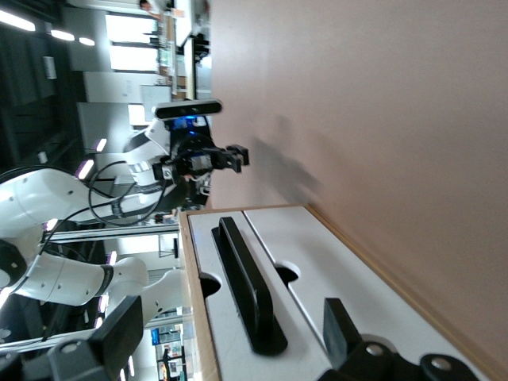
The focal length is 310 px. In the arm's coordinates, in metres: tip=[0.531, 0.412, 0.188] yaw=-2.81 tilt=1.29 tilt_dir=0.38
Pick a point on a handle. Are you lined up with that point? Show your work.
Handle: pixel (248, 285)
Spot straight below the gripper: (493, 261)
Gap right in the image ≈ -0.078 m
Gap up in the image ≈ -0.029 m
Image right, in the arm's axes = (cos(yaw), sin(yaw)) = (cos(-2.81), sin(-2.81)) = (-0.946, -0.326)
Image up, in the arm's axes = (-sin(yaw), cos(yaw)) = (0.326, -0.946)
Move = gap right · image right + gap up · image up = -0.078 · (-0.946, -0.326) + (-0.029) · (0.326, -0.946) = (0.064, 0.053) m
Target = tip + move = (0.531, 0.412) + (0.064, 0.053) = (0.595, 0.465) m
Distance to move = √(0.064² + 0.053²) = 0.083 m
Lined up (within 0.02 m)? 0.083 ≥ 0.02, so no
